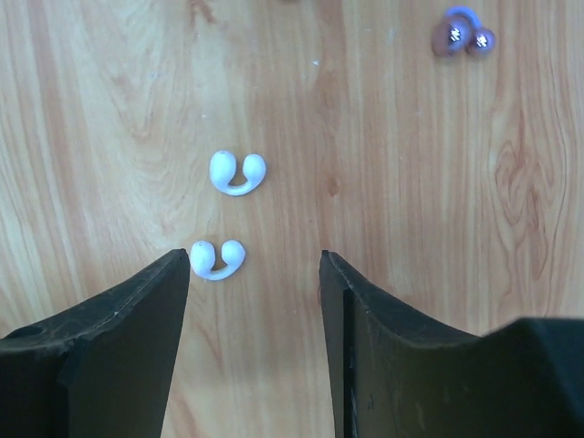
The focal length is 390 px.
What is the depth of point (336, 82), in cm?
19.9
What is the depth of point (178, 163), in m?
0.201
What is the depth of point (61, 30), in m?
0.186
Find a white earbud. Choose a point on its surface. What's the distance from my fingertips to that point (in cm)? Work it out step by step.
Where the fingertips would meet: pixel (249, 264), depth: about 14.9 cm
White earbud: pixel (222, 161), depth: about 19.0 cm
Forward = object depth - fingertip depth = 19.0 - 14.9 = 4.1 cm
Right of the fingertips: about -1.5 cm
Down from the fingertips: about -4.5 cm
Straight-line distance = sqrt(forward^2 + right^2 + down^2) = sqrt(4.1^2 + (-1.5)^2 + (-4.5)^2) = 6.3 cm
